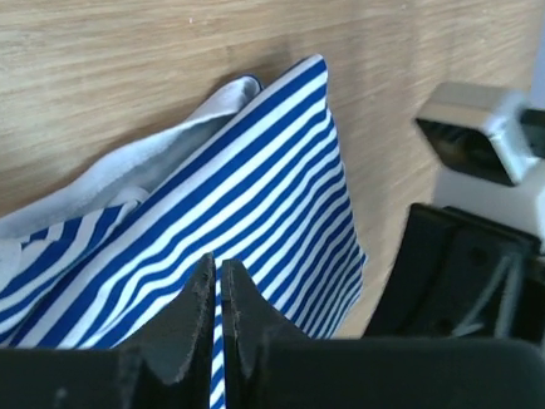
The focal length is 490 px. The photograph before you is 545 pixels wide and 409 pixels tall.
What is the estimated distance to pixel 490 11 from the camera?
417mm

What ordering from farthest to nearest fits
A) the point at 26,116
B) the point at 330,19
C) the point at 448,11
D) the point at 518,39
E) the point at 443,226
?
1. the point at 518,39
2. the point at 448,11
3. the point at 330,19
4. the point at 443,226
5. the point at 26,116

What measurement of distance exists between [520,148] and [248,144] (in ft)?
0.361

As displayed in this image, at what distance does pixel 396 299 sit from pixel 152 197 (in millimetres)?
122

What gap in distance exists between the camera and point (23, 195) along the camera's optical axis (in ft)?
0.485

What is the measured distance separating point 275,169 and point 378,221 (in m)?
0.171

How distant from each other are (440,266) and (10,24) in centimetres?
18.7

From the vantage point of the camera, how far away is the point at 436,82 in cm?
37.1

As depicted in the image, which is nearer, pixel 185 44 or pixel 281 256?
pixel 185 44

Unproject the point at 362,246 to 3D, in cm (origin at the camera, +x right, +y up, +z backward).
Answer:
(6.3, -3.0, -35.6)

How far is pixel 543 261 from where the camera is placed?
0.206 m

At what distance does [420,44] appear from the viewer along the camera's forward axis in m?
0.333

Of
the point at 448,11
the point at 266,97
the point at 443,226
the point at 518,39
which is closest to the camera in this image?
the point at 266,97

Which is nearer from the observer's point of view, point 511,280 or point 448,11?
point 511,280

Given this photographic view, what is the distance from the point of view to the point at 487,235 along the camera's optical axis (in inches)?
8.27

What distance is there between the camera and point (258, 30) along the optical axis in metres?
0.209

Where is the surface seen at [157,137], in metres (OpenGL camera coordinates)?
(-0.042, 0.025, -0.177)

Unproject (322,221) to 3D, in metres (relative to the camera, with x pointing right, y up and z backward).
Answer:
(0.025, -0.009, -0.261)

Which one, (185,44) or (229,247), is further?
(229,247)

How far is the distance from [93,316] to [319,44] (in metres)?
0.168

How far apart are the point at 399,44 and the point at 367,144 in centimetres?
6.5

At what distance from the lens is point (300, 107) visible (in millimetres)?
216

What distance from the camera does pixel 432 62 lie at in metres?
0.357
